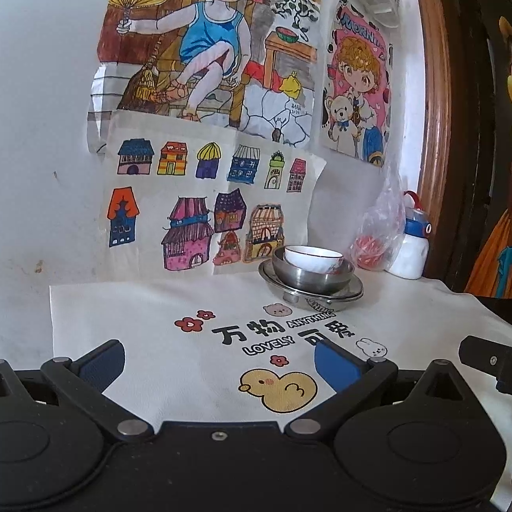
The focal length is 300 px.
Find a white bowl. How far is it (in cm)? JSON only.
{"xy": [318, 260], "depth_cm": 38.4}
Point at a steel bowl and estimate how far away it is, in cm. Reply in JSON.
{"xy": [294, 276], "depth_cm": 39.0}
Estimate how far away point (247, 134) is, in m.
0.424
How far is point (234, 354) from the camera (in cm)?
28.9
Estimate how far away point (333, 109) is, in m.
0.487
